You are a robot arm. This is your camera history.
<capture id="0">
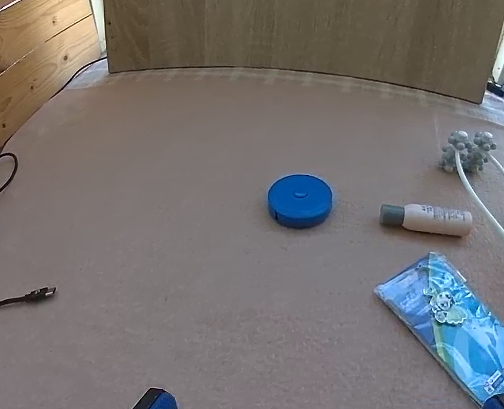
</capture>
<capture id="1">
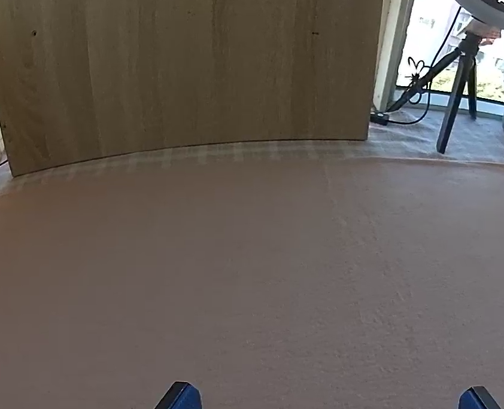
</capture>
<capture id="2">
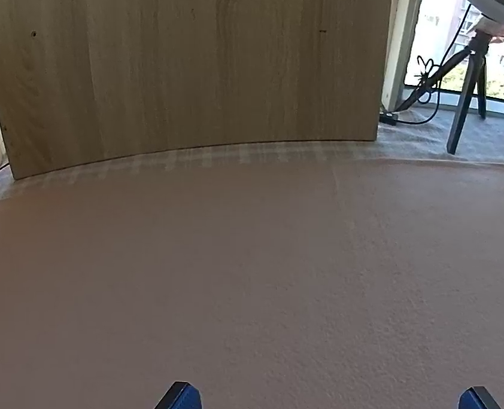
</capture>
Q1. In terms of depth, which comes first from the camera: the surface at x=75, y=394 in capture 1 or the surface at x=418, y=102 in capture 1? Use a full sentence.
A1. Out of the surface at x=75, y=394 in capture 1 and the surface at x=418, y=102 in capture 1, closest to the camera is the surface at x=75, y=394 in capture 1.

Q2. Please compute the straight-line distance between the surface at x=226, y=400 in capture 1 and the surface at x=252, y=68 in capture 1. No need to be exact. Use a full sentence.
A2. The 3D distance between the surface at x=226, y=400 in capture 1 and the surface at x=252, y=68 in capture 1 comes to 389 mm.

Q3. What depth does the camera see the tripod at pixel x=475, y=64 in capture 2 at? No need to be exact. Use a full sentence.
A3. From where the picture was taken, the tripod at pixel x=475, y=64 in capture 2 is about 443 mm away.

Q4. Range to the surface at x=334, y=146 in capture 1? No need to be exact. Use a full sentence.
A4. The estimated depth of the surface at x=334, y=146 in capture 1 from the camera is 497 mm.

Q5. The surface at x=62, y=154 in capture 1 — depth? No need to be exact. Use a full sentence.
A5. The estimated depth of the surface at x=62, y=154 in capture 1 from the camera is 503 mm.

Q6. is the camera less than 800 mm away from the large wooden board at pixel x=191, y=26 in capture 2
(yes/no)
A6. Yes

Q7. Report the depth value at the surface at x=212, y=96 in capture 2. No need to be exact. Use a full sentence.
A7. The surface at x=212, y=96 in capture 2 has a depth from the camera of 467 mm.

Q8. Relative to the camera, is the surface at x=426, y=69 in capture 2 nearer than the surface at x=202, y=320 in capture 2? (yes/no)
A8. No

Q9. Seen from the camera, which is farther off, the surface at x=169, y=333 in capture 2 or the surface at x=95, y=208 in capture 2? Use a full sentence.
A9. Of the surface at x=169, y=333 in capture 2 and the surface at x=95, y=208 in capture 2, the one farther from the camera is the surface at x=95, y=208 in capture 2.

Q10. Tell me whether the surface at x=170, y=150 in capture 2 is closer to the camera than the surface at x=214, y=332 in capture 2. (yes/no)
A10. No

